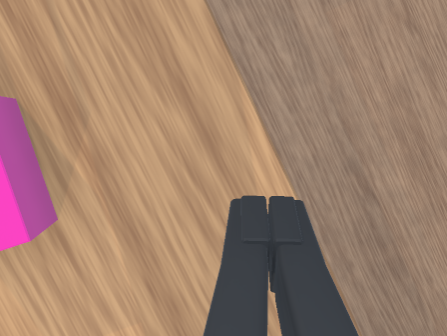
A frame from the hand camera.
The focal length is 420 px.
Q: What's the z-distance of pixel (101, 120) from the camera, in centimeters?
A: 26 cm
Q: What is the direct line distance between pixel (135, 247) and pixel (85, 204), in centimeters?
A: 4 cm
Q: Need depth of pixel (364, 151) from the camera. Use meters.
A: 1.06 m
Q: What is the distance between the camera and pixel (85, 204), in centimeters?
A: 26 cm
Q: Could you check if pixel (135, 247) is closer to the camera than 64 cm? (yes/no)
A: Yes
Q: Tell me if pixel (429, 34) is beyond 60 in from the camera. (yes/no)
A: No
